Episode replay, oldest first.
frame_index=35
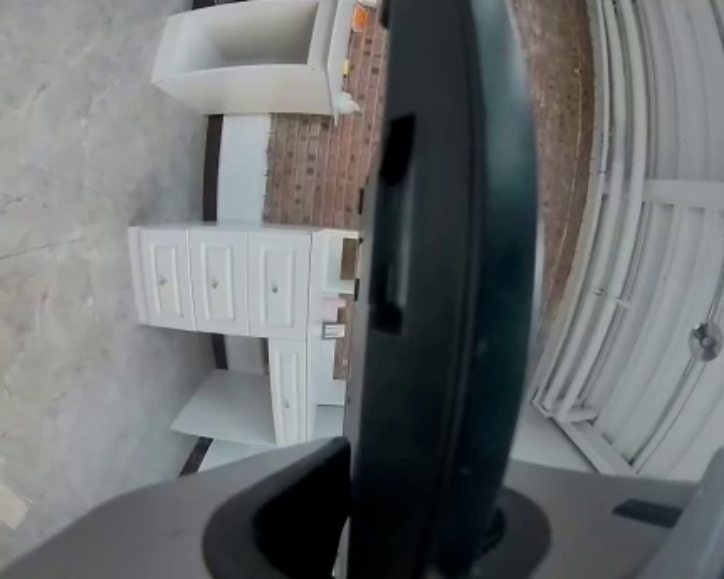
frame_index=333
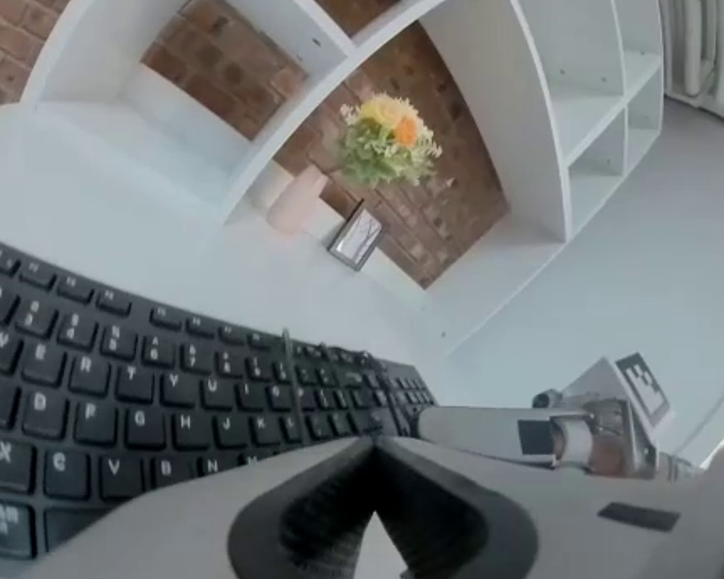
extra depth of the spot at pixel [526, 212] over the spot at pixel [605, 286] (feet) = 0.5
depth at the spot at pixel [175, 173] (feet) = 0.9
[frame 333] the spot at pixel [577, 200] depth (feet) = 2.0
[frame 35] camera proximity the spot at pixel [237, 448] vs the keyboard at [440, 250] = keyboard at [440, 250]
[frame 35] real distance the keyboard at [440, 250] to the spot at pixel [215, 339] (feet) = 5.8
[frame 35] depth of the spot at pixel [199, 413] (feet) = 3.7
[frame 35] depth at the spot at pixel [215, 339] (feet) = 4.9
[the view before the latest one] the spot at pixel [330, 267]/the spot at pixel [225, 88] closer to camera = spot at pixel [225, 88]
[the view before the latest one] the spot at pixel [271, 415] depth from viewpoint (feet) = 4.0
